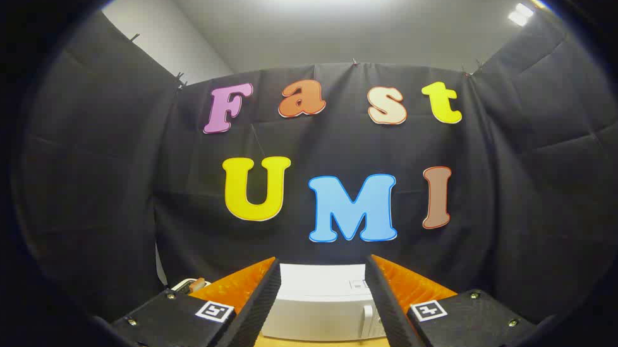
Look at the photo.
**From this vantage point, how far off is the microwave at (x=320, y=311) (mm)?**
Around 437 mm.

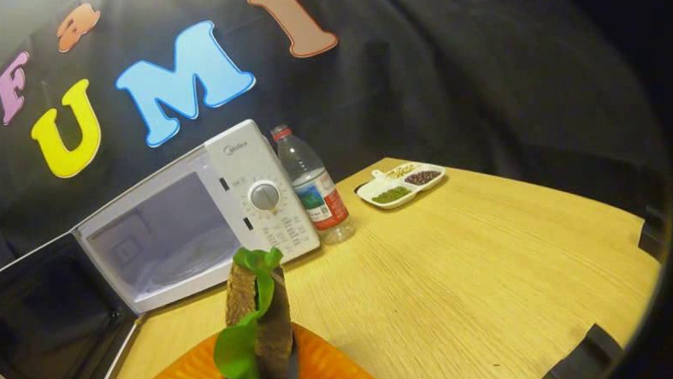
**From this vantage point, how far off is point (x=485, y=130) (mm)?**
Around 740 mm.

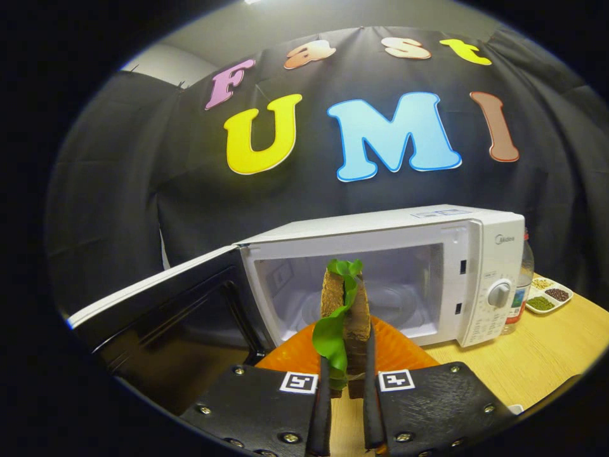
**From this vantage point, how far off is the white microwave at (x=481, y=254) (mm)?**
Around 169 mm.

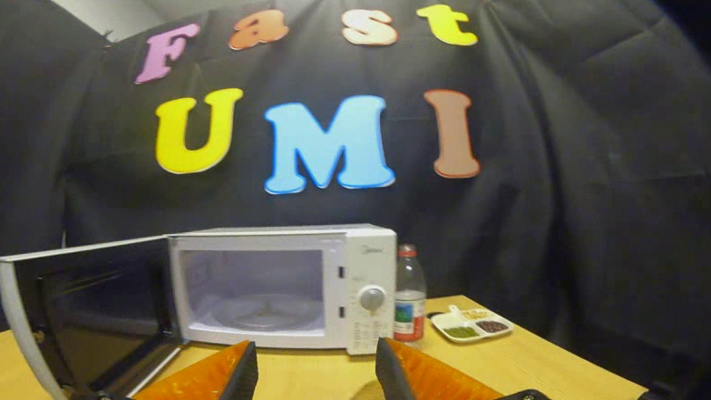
**From this vantage point, how far off is point (x=133, y=312) (mm)?**
Around 311 mm.

